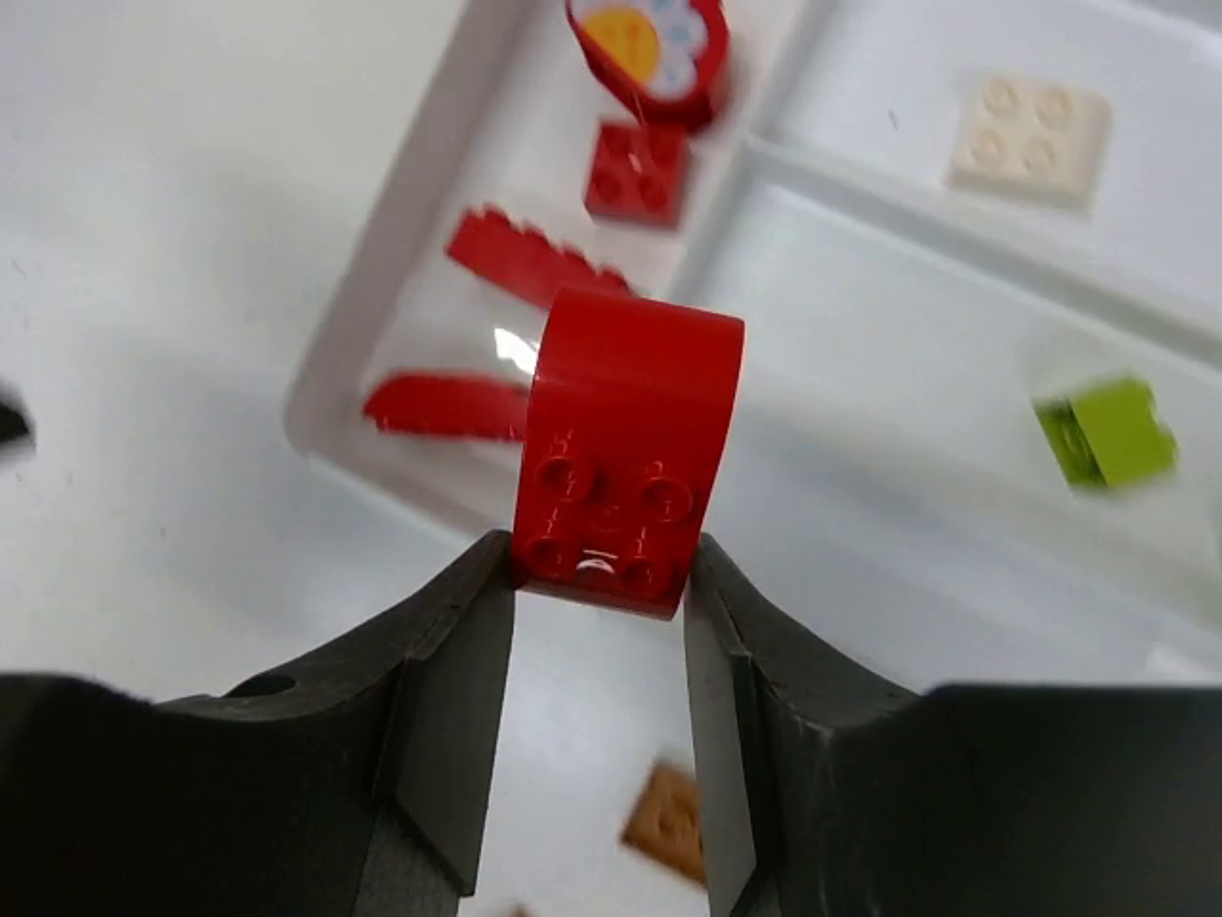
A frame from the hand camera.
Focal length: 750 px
If the two vertical halves of the frame changed places, would the lime green brick located at <1108, 430> be found to the right of the centre line? No
Scanning this photo from bottom to top, which do you reach first, the cream brick located at <1030, 138> or the lime green brick located at <1108, 430>? The lime green brick
If your eyes travel up the frame, which of the cream brick located at <1030, 138> or the lime green brick located at <1108, 430> is the final one they meet? The cream brick
To nest the lime green brick located at <1108, 430> onto the red brick located at <625, 438>, which horizontal direction must the lime green brick located at <1108, 430> move as the camera sees it: left or right? Left
In a photo editor, should I drag the red brick located at <625, 438> right or left to bring it horizontally closer to the cream brick located at <1030, 138>? Right
